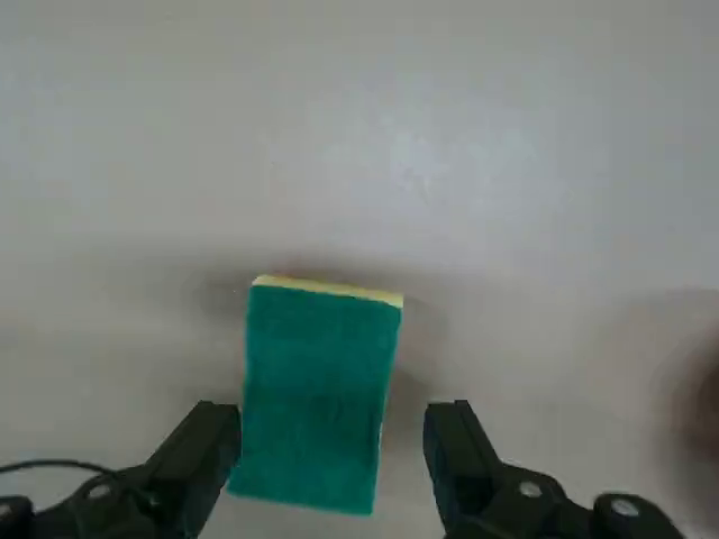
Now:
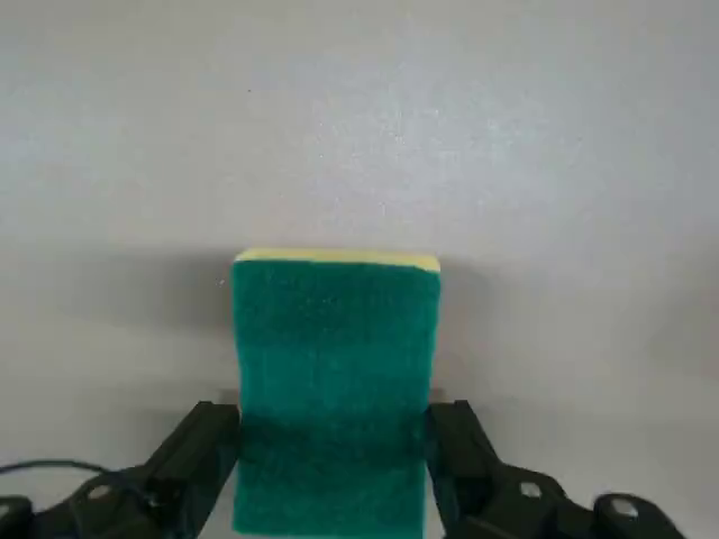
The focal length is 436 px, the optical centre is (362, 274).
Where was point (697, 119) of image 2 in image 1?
[608, 205]
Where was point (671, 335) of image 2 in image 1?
[579, 369]
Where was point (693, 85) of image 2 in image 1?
[607, 180]
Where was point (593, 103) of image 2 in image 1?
[531, 186]
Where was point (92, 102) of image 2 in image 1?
[145, 152]
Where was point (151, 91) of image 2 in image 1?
[191, 147]
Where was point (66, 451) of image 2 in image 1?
[98, 420]
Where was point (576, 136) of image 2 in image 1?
[516, 210]
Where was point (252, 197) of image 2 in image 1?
[262, 235]
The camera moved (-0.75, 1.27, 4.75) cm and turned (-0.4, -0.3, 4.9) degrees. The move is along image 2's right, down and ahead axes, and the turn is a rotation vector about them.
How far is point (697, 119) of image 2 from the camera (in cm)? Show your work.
Match in image 1: (608, 205)
Lens distortion: small
Without the rotation = (608, 205) rotated by (0.4, 0.3, -4.9) degrees = (604, 181)
Disparity in x = 604 − 697 = -93 px
Pixels from centre = 604 − 362 = 242 px
Depth = (focal length × move right − pixels from centre × move ahead) ÷ disparity = (436 × (-0.75) − 242 × 4.75) ÷ (-93) = (-327 − 1149.5) ÷ (-93) = -1476.5 ÷ (-93) = 15.9 cm
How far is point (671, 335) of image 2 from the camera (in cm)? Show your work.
Match in image 1: (579, 369)
Lens distortion: small
Without the rotation = (579, 369) rotated by (0.4, 0.3, -4.9) degrees = (589, 347)
Disparity in x = 589 − 671 = -82 px
Pixels from centre = 589 − 362 = 227 px
Depth = (focal length × move right − pixels from centre × move ahead) ÷ disparity = (436 × (-0.75) − 227 × 4.75) ÷ (-82) = (-327 − 1078.25) ÷ (-82) = -1405.25 ÷ (-82) = 17.1 cm
